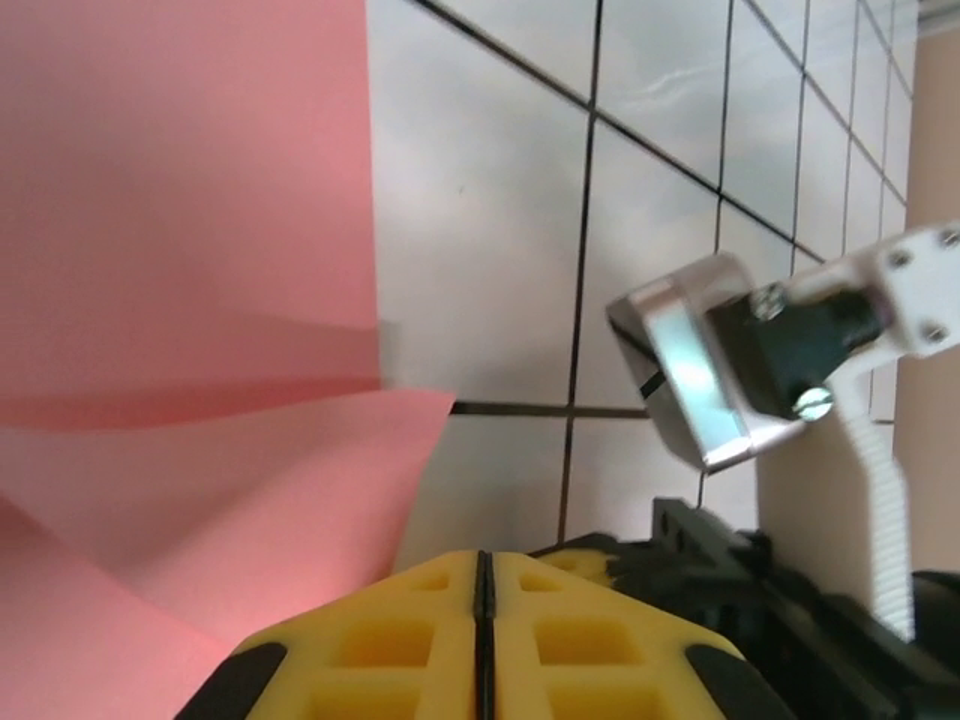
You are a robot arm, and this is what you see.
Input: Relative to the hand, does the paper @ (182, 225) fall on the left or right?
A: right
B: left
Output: B: left
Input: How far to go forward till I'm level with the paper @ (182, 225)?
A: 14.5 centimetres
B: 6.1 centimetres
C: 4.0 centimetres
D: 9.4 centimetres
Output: C: 4.0 centimetres
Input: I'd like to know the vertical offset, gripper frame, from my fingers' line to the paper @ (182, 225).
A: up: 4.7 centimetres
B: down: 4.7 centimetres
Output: A: up: 4.7 centimetres
